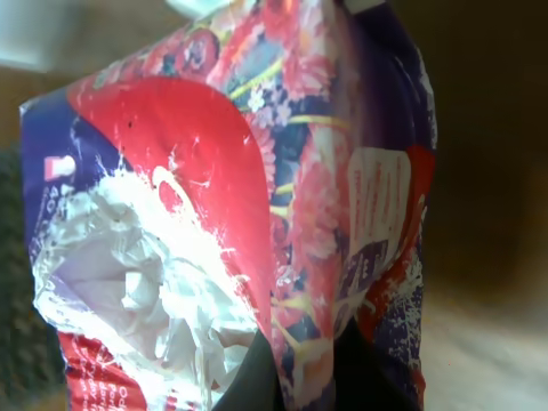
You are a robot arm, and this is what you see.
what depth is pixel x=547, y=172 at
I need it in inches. 4.5 in
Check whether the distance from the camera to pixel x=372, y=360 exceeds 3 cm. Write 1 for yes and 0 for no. 1
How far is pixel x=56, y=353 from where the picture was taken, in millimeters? 525 mm
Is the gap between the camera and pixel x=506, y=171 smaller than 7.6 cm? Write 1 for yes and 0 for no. 0
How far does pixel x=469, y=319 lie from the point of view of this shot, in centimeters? 13.8 cm
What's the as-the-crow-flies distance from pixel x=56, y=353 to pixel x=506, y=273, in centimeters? 57.9 cm
